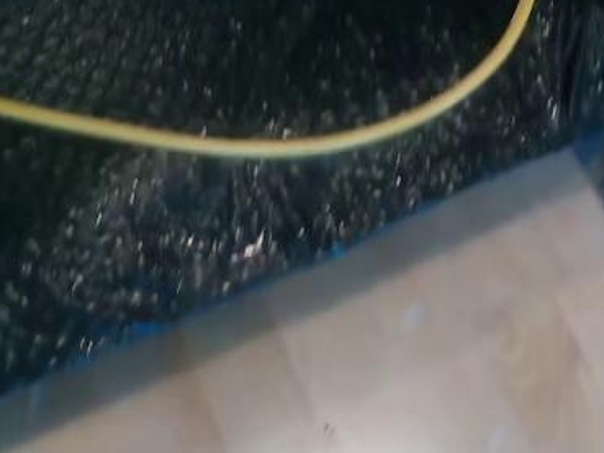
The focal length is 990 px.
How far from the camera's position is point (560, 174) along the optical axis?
0.487 m

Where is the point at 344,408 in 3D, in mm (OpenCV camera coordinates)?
(19, 82, 448)

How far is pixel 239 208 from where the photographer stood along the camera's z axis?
39.8 centimetres

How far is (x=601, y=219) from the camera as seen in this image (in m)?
0.480

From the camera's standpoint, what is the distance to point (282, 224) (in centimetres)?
39.9

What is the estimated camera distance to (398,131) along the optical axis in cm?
40.8

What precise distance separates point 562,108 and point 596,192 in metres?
0.079

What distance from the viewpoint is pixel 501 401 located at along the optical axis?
45.1cm

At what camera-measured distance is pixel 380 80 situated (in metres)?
0.416

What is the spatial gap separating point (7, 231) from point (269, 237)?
9.9cm

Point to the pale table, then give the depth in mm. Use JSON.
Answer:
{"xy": [388, 432], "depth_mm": 445}

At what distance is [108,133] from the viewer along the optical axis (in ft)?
1.305

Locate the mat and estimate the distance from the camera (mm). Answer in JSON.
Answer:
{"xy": [63, 218], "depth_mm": 391}

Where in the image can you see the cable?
(308, 143)

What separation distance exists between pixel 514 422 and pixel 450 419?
0.097 ft

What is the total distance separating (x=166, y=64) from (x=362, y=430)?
181mm

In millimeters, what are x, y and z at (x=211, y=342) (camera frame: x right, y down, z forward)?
(-41, 53, 457)
